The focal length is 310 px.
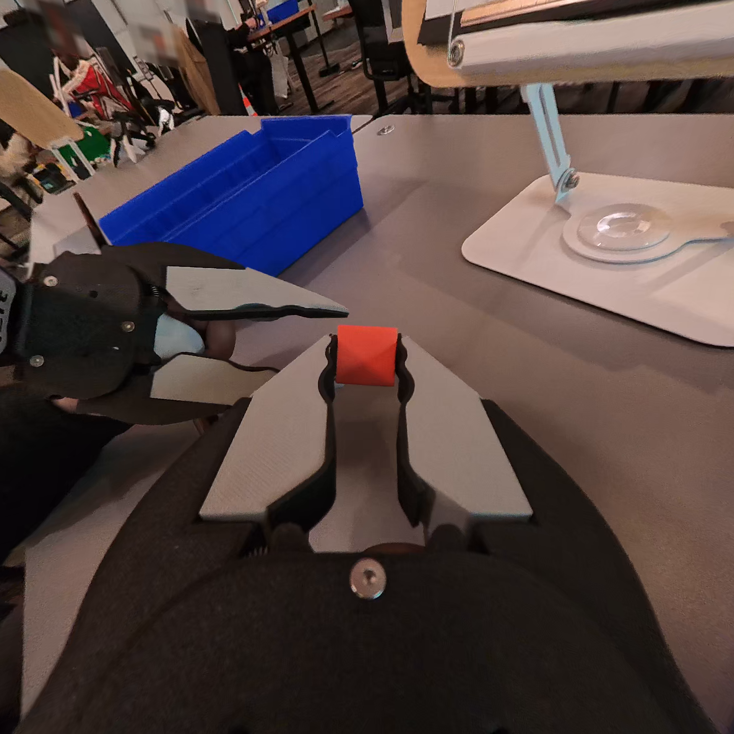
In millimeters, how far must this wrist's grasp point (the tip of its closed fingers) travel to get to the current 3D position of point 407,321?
135

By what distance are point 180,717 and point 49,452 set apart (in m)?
0.30

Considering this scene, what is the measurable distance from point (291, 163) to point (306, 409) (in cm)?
33.3

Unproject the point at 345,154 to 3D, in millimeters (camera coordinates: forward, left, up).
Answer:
(365, 26, 252)

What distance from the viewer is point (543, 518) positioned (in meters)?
0.06

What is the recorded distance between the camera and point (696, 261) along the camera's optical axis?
0.23 metres

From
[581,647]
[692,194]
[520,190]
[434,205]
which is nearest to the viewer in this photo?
[581,647]

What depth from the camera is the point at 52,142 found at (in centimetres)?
125.0

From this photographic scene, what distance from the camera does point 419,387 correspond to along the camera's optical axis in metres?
0.10

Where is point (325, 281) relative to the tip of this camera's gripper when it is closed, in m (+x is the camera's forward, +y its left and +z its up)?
(0.200, 0.047, 0.084)

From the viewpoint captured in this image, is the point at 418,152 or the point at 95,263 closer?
the point at 95,263

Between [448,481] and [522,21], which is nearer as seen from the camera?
[448,481]

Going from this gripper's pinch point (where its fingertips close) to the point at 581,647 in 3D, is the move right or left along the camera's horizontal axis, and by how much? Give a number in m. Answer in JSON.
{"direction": "right", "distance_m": 0.030}

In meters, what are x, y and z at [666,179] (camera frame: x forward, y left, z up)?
(0.289, -0.281, 0.176)

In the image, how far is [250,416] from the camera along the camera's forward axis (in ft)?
0.29

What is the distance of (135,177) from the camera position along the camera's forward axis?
98.0cm

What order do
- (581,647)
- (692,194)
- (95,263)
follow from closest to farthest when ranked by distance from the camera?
(581,647) < (95,263) < (692,194)

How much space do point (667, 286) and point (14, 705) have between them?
0.61 m

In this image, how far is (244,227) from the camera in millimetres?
326

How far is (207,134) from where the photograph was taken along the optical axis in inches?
40.92

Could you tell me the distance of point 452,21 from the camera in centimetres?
18.2

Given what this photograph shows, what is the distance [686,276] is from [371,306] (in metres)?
0.24

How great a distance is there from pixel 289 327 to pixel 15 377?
0.656 feet

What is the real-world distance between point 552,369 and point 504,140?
386 mm

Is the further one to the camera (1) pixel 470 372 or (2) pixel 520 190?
(2) pixel 520 190

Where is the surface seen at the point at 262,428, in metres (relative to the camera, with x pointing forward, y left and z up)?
(0.083, 0.028, -0.017)

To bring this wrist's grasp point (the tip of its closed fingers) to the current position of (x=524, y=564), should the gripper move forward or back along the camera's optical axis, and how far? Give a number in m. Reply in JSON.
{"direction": "back", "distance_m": 0.097}
